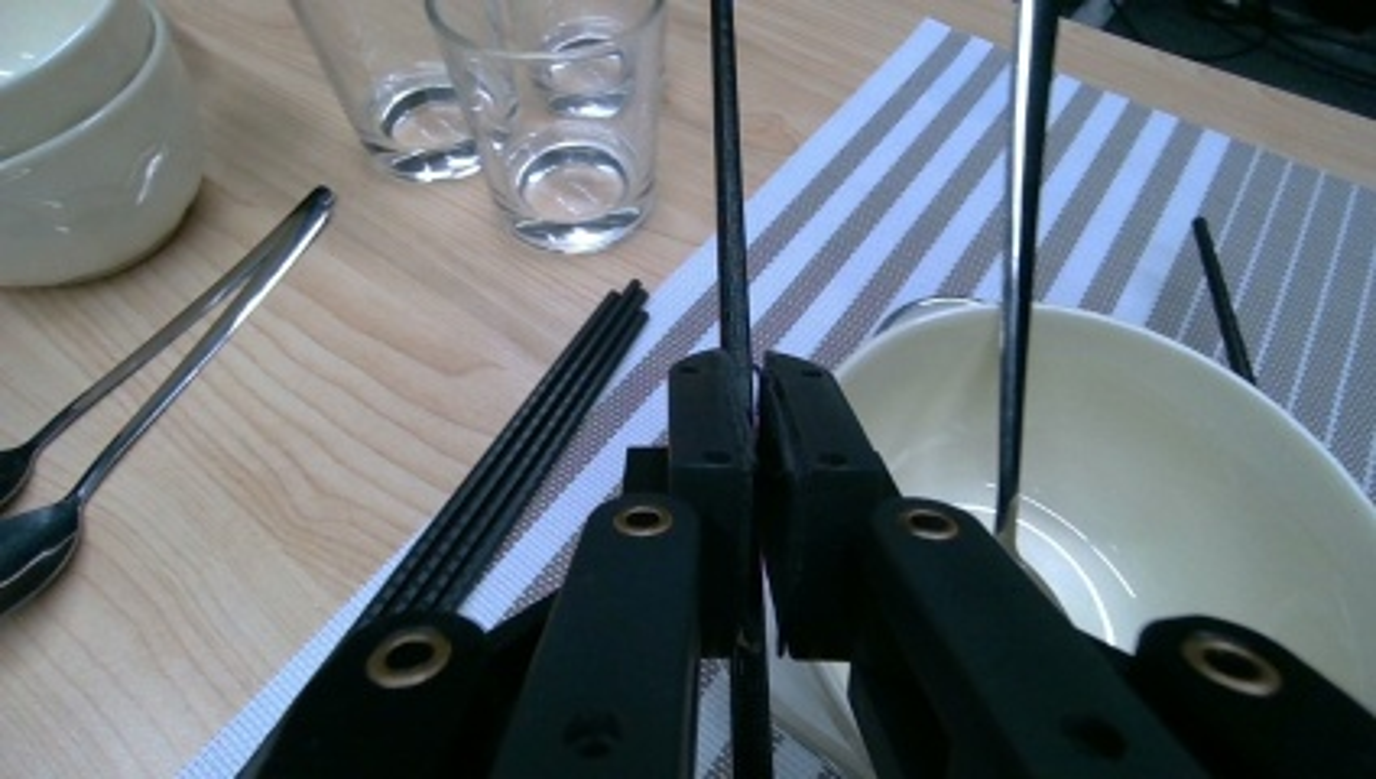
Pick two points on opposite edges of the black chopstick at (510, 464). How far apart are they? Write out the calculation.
Real span ≈ 1.9 cm
Opposite edges: (490, 448), (537, 484)
Span in pixels = sqrt((537 - 490)^2 + (484 - 448)^2) = 59 px
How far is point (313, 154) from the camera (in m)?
0.298
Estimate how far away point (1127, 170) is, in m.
0.299
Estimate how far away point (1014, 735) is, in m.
0.047
